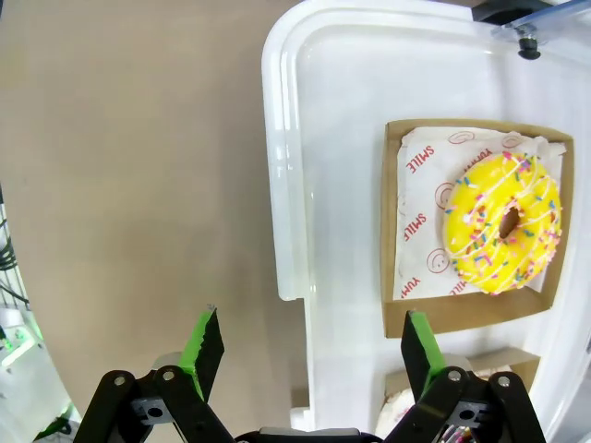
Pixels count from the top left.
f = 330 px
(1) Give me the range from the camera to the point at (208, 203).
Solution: Roughly 0.213 m.
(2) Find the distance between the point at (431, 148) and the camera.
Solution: The depth is 0.198 m.
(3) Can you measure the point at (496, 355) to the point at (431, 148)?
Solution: roughly 0.180 m
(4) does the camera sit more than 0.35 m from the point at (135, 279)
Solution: No.
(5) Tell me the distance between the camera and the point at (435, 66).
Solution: 0.181 m or so.
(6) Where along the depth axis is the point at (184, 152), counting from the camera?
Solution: The camera is 0.204 m from the point at (184, 152).
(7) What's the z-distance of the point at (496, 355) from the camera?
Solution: Somewhere near 0.232 m.
